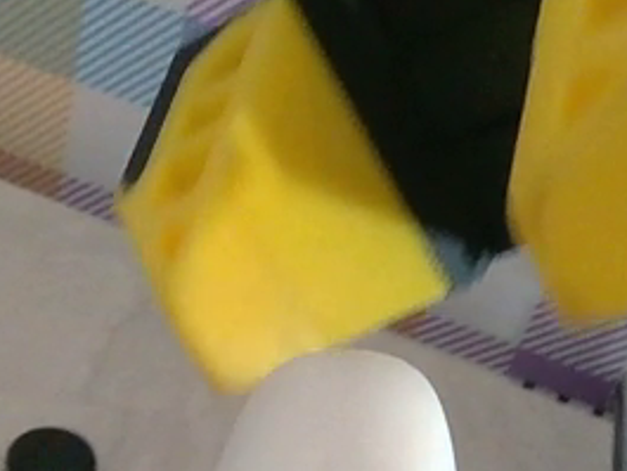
Prompt: which of the spot at pixel (351, 39) and the small black disc seen at (50, 462) does the camera see from farther away
Response: the small black disc seen at (50, 462)

Prompt: Please compute the straight-line distance between the spot at pixel (209, 188) and the small black disc seen at (50, 462). A rough figure will do. Don't use digits.
Response: forty-one centimetres

Prompt: The spot at pixel (36, 377) and the spot at pixel (181, 327): which is further from the camera?
Response: the spot at pixel (36, 377)

Prompt: For this image, determine the depth of the spot at pixel (403, 417). A rough figure will do. Don't use digits.
Response: seven centimetres

